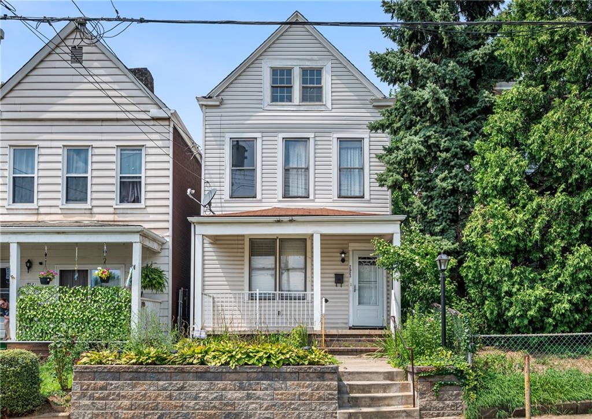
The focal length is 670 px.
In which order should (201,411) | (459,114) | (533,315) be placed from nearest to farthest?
(201,411), (533,315), (459,114)

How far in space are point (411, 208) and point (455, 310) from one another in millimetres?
3531

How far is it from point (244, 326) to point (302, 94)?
629 centimetres

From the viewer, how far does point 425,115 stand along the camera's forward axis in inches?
633

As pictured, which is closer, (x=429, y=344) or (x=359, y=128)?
(x=429, y=344)

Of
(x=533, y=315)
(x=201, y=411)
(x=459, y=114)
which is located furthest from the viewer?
(x=459, y=114)

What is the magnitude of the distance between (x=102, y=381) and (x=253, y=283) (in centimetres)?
697

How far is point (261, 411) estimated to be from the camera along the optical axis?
1073 centimetres

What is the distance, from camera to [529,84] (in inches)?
583

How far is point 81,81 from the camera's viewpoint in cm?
1741

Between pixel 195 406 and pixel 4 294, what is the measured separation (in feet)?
28.0

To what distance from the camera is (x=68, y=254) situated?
17.2 m

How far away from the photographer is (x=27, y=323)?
1466cm

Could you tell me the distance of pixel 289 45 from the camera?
17953mm

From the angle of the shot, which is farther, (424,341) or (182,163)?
(182,163)

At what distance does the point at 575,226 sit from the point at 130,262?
1058 centimetres

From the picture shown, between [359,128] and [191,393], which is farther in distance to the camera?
[359,128]

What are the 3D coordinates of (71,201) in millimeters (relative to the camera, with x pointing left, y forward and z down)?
(5796, 17281, -209)

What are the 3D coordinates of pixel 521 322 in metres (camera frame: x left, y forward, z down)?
(-4.60, 13.64, 2.31)

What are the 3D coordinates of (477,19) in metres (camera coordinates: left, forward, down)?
(-4.50, 16.64, -4.73)

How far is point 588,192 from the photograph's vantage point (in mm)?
13727

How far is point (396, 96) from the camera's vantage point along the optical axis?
1609 cm

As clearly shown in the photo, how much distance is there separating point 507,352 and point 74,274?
1072 cm
